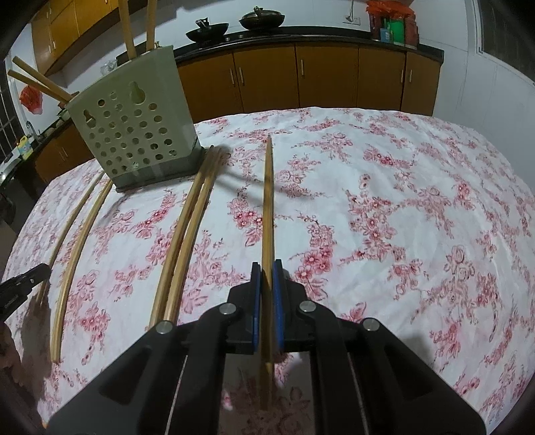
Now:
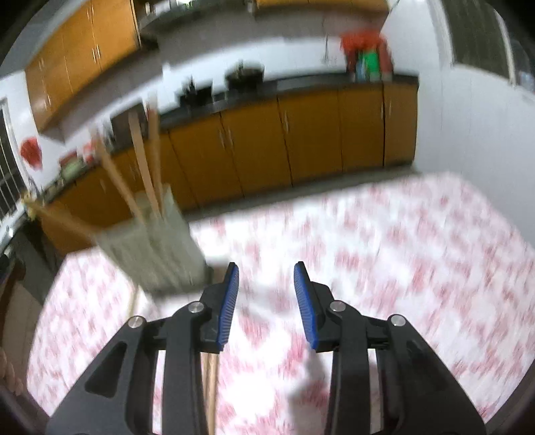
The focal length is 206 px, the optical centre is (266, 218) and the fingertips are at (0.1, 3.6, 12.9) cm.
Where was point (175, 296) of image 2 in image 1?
[152, 185]
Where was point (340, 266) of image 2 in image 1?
[370, 162]
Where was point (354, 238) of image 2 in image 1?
[384, 142]
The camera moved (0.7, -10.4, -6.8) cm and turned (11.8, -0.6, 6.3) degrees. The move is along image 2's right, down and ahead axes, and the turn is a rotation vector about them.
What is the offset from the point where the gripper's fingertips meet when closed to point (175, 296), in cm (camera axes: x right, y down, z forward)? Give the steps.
In image 1: (152, 185)
Lens distortion: too large to triangulate
Estimated depth ≈ 29.0 cm
Right of the camera ≈ -14.6 cm
Down from the camera ≈ 12.6 cm
Offset = (right, down, depth) − fingertips = (-14.6, 12.6, 29.0) − (0.1, 3.6, 12.9) = (-14.7, 9.0, 16.1) cm
Would the fingertips close on that exact spot? no
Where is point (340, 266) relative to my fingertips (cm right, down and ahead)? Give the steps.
In image 1: (370, 162)
Lens distortion: too large to triangulate
Estimated depth ≈ 27.9 cm
Right of the camera ≈ 10.8 cm
Down from the camera ≈ 7.0 cm
Offset = (right, down, depth) − fingertips = (10.8, 7.0, 27.9) − (0.1, 3.6, 12.9) = (10.7, 3.4, 15.0) cm
Would the fingertips close on that exact spot? no
